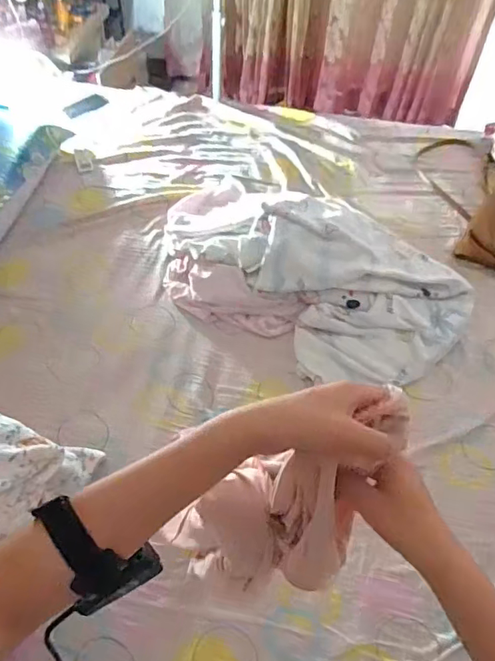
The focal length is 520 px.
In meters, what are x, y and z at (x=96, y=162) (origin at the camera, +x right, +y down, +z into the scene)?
(-0.487, -0.518, 1.685)

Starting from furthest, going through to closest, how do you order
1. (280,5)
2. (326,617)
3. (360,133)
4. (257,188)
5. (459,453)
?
(280,5) > (360,133) > (257,188) > (459,453) > (326,617)

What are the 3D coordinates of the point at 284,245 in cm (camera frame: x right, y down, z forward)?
(8.3, -19.3, 130.3)

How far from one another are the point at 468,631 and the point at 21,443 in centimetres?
80.7

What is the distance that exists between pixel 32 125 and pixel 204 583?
1.467 metres

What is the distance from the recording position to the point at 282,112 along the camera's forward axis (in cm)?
200.7

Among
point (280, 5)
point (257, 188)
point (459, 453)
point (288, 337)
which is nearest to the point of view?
point (459, 453)

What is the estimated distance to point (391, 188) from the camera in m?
1.727

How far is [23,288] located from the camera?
1.315 meters

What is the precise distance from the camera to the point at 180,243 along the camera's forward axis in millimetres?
1400

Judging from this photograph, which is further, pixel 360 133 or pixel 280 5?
pixel 280 5

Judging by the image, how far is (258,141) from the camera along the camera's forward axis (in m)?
1.850

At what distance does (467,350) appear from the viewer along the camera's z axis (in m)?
1.303

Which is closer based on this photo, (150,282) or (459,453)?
(459,453)

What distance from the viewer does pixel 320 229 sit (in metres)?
1.303

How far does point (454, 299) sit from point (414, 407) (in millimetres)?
324

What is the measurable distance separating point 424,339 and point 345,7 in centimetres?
193.3

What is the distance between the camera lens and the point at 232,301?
132.3 cm

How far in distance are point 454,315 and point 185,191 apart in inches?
33.84

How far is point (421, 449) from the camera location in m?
1.116

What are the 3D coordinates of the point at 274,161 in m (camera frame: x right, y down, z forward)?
(0.076, -0.536, 1.794)

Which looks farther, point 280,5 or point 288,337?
point 280,5

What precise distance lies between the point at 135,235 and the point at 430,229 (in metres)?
0.866
